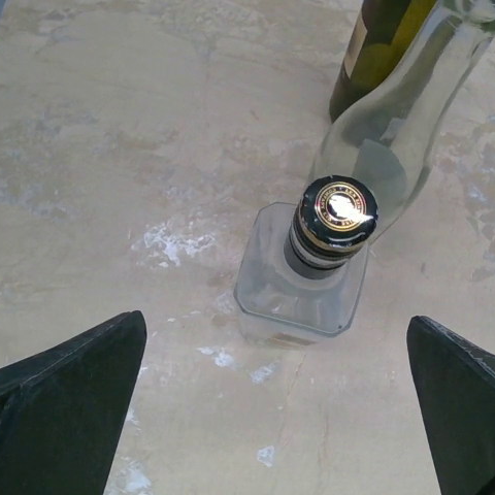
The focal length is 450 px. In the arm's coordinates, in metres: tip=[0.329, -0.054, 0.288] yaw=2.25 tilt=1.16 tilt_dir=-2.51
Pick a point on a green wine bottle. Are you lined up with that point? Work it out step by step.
Green wine bottle: at (390, 21)
Going straight down, the gripper lands at: (250, 370)
Error right in the picture ≈ 0.088 m
Error up in the picture ≈ 0.241 m
Picture right, in the arm's axes = (cos(yaw), sin(yaw)) = (cos(2.25), sin(2.25)) = (-0.628, 0.778)
Picture up, in the arm's axes = (-sin(yaw), cos(yaw)) = (-0.778, -0.628)
Move = error right * picture right + error up * picture up = 0.088 * (-0.628, 0.778) + 0.241 * (-0.778, -0.628) = (-0.243, -0.083) m
Goal = tip + move = (0.329, -0.054) + (-0.243, -0.083) = (0.086, -0.137) m
Length of the move = sqrt((-0.243)^2 + (-0.083)^2) = 0.257 m
Lined up (within 0.02 m)? 0.257 >= 0.02, so no
